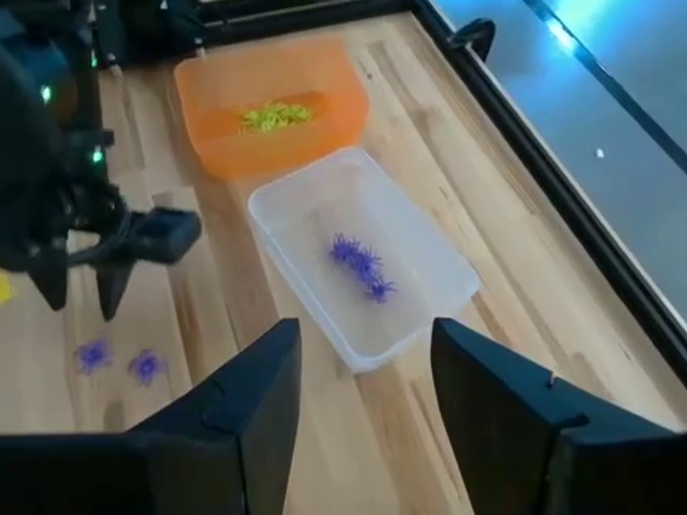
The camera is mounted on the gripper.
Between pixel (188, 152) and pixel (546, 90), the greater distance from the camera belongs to pixel (546, 90).
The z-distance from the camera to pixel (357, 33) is 25.1 inches.
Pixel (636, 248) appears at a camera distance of 60.1 inches.
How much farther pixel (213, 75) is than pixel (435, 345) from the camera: 16.3 inches.
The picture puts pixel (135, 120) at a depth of 21.0 inches.
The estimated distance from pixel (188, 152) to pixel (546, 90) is 70.1 inches.
